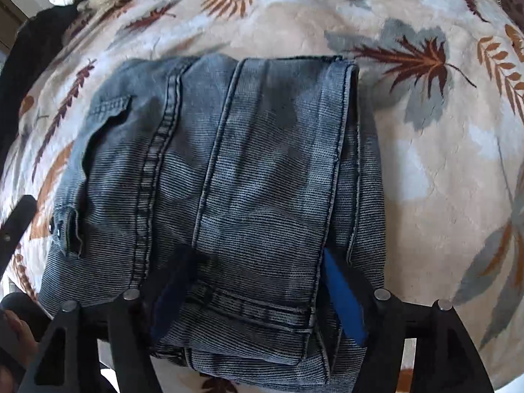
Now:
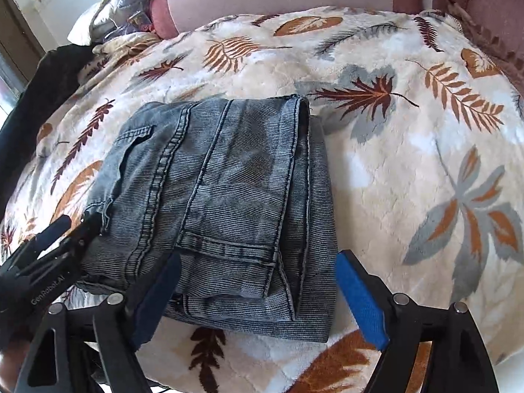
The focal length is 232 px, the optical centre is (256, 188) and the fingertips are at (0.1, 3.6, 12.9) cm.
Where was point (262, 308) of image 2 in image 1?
[292, 375]
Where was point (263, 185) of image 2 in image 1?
[296, 207]
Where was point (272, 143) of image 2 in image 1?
[307, 134]
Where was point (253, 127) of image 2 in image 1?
[278, 109]
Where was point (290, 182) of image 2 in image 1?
[333, 202]
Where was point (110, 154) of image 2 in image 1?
[80, 135]
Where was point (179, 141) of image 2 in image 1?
[170, 132]
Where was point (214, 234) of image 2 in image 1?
[228, 285]
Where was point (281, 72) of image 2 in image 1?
[307, 18]
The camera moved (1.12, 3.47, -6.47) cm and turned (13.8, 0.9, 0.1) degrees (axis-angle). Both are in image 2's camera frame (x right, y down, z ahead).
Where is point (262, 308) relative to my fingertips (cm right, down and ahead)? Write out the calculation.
Same point in image 1: (292, 375)
Lens distortion: too large to triangulate
Estimated depth ≈ 12.4 cm
Right of the camera ≈ 0.4 cm
Down from the camera ≈ 7.1 cm
Offset = (right, down, depth) - fingertips = (0.4, 7.1, 12.4) - (0.1, 3.6, 12.9) = (0.3, 3.5, -0.5) cm
Between the fingers? no
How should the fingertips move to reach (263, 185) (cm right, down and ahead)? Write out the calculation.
Same point in image 1: (296, 207)
Lens distortion: small
With the camera's turn undone = (296, 207) rotated by (-13.8, -0.9, -0.1) degrees = (294, 265)
Shift in y = 265 - 185 = 80 px
Pixels from centre = 265 - 188 = 77 px
Depth = (focal length · move down - pixels from centre · move ahead) / shift = (232 · 3.47 - 77 · (-6.47)) / 80 = (805.04 - (-498.19)) / 80 = 1303.23 / 80 = 16.3 cm
Right of the camera = (x - centre x) · depth / focal length = (263 - 256) · 16.3 / 232 = 0.5 cm
Down from the camera = (y - centre y) · depth / focal length = (185 - 188) · 16.3 / 232 = -0.2 cm
Offset = (right, down, depth) - fingertips = (0.5, -0.2, 16.3) - (0.1, 3.6, 12.9) = (0.4, -3.8, 3.4) cm
Between the fingers? no
